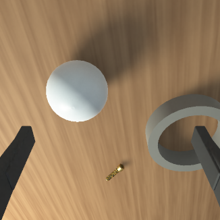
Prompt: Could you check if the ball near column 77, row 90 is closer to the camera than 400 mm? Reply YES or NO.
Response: YES

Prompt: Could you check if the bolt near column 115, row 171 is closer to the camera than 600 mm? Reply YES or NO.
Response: YES

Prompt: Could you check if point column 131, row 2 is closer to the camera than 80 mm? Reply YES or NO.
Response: NO

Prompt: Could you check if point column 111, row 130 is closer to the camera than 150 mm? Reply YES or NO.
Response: NO

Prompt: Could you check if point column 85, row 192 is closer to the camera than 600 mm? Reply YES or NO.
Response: YES

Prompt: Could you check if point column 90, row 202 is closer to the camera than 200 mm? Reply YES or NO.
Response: NO

